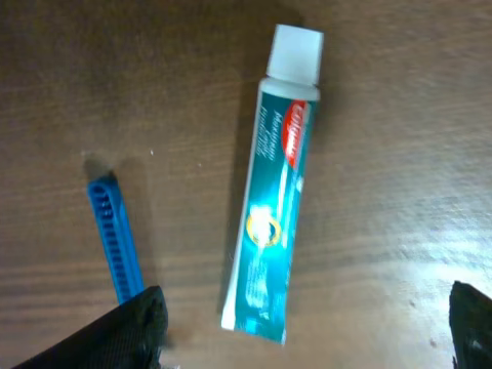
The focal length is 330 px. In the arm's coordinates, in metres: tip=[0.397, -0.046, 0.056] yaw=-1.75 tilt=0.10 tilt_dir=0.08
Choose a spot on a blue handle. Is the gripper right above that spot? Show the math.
Blue handle: at (105, 194)
Where the gripper would land: (300, 225)
Gap right in the picture ~ -0.086 m
Gap up in the picture ~ 0.012 m
Picture right, in the arm's axes = (cos(yaw), sin(yaw)) = (cos(-1.75), sin(-1.75)) = (-0.178, -0.984)
Picture up, in the arm's axes = (-sin(yaw), cos(yaw)) = (0.984, -0.178)
Move = gap right * picture right + gap up * picture up = -0.086 * (-0.178, -0.984) + 0.012 * (0.984, -0.178) = (0.027, 0.082) m
New position = tip + move = (0.397, -0.046) + (0.027, 0.082) = (0.424, 0.036) m
Distance to move = sqrt(0.027**2 + 0.082**2) = 0.086 m
Lined up (within 0.02 m)? 0.086 >= 0.02, so no
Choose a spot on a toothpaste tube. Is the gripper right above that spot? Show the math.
Toothpaste tube: at (289, 92)
Where the gripper would land: (300, 225)
Gap right in the picture ~ -0.003 m
Gap up in the picture ~ 0.056 m
Picture right, in the arm's axes = (cos(yaw), sin(yaw)) = (cos(-1.75), sin(-1.75)) = (-0.178, -0.984)
Picture up, in the arm's axes = (-sin(yaw), cos(yaw)) = (0.984, -0.178)
Move = gap right * picture right + gap up * picture up = -0.003 * (-0.178, -0.984) + 0.056 * (0.984, -0.178) = (0.056, -0.007) m
New position = tip + move = (0.397, -0.046) + (0.056, -0.007) = (0.453, -0.053) m
Distance to move = sqrt(0.056**2 + (-0.007)**2) = 0.056 m
Lined up (within 0.02 m)? 0.056 >= 0.02, so no
